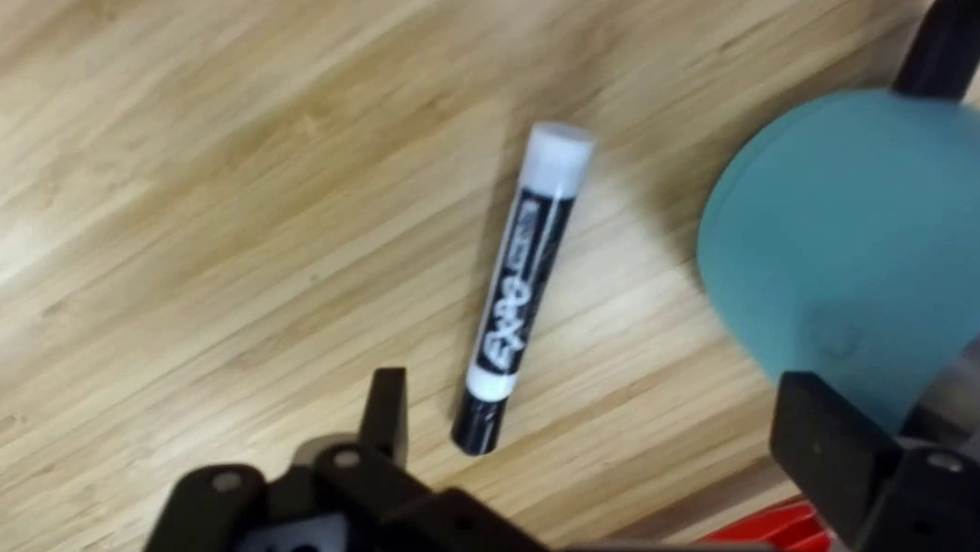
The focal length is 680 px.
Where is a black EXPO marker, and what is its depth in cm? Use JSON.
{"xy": [557, 144], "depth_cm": 19.3}
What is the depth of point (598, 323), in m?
0.25
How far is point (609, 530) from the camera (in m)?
0.31
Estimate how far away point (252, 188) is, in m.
0.21
